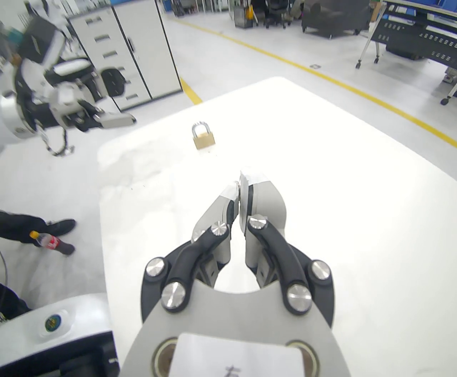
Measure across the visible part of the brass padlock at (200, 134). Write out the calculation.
Physical size: about 4.3 cm
Edge pixels: (193, 137), (211, 131)
Size in pixels = sqrt((211 - 193)^2 + (137 - 131)^2) = 19 px
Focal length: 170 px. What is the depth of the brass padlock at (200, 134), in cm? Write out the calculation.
Distance = focal length * physical size / size in pixels = 170 * 4.3 / 19 = 38.5 cm
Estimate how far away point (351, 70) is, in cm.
203.3
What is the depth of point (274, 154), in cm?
35.1
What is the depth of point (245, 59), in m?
2.590
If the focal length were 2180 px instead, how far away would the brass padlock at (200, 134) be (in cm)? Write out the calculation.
Distance = focal length * physical size / size in pixels = 2180 * 4.3 / 19 = 493.4 cm
